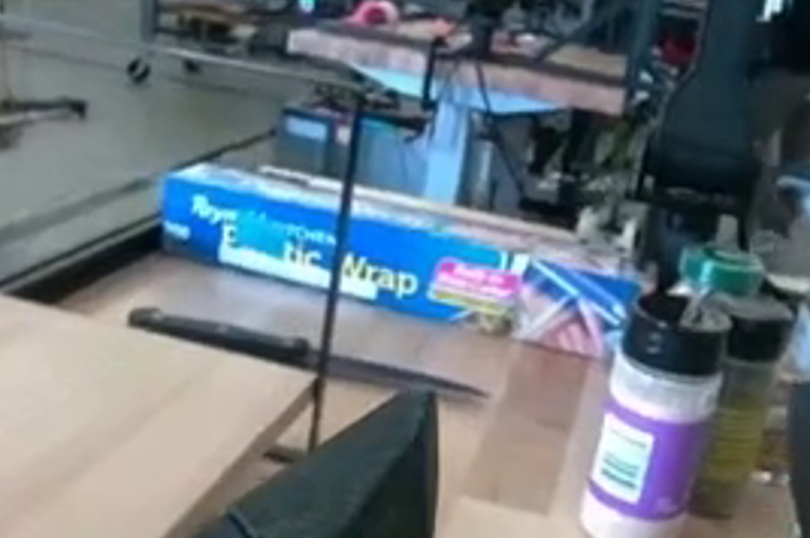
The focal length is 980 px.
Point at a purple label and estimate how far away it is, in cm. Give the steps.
Position in the image: (645, 463)
Opposite edges: (595, 450), (695, 474)
Apparent size = √((695 − 595)² + (474 − 450)²) = 103 px
Actual size ≈ 4.4 cm
Depth = focal length × actual size ÷ apparent size = 980 × 4.4 ÷ 103 = 41.9 cm
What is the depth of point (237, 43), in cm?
459.3
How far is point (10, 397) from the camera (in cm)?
38.3
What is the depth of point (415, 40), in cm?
219.3
